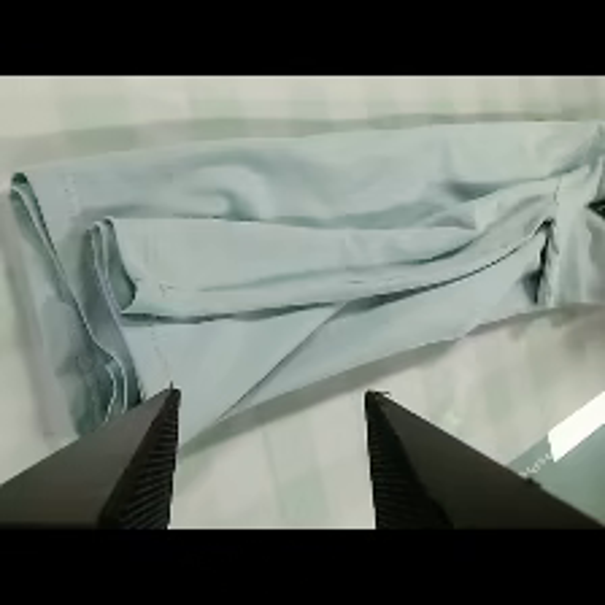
### Give me the range from the camera to the point at (149, 93).
358 mm

### Farther one, the point at (352, 363) or the point at (152, 144)?
the point at (352, 363)

### distance camera the point at (314, 309)
423 mm

